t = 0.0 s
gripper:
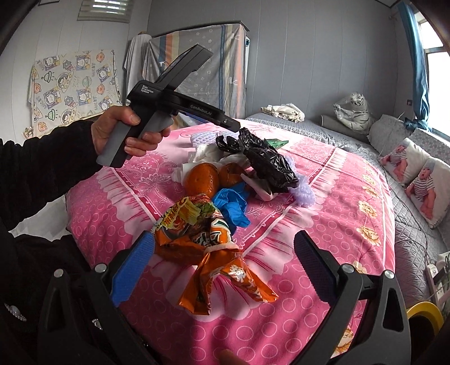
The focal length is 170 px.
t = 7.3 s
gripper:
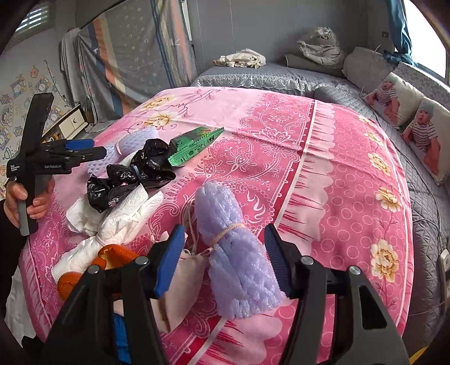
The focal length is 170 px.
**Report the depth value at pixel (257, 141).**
Depth: 10.4 inches.

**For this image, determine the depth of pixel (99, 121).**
I'd say 80.7 inches.

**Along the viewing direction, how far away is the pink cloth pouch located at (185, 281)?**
The pink cloth pouch located at (185, 281) sits about 4.6 inches away.

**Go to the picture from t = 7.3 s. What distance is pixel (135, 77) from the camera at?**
Depth: 61.3 inches.

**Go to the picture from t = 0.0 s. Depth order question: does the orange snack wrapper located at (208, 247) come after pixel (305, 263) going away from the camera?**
Yes

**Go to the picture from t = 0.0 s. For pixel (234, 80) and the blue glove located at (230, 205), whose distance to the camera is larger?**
Pixel (234, 80), by depth.

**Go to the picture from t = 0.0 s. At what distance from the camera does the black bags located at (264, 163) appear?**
9.3 inches, roughly.

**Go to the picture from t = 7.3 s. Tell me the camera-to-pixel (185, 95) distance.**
Pixel (185, 95) sits about 18.0 inches away.

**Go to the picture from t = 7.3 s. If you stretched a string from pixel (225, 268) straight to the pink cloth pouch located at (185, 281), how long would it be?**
About 1.4 inches apart.

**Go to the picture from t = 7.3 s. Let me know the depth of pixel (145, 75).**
60.4 inches, roughly.

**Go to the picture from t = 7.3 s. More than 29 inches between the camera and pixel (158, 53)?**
Yes

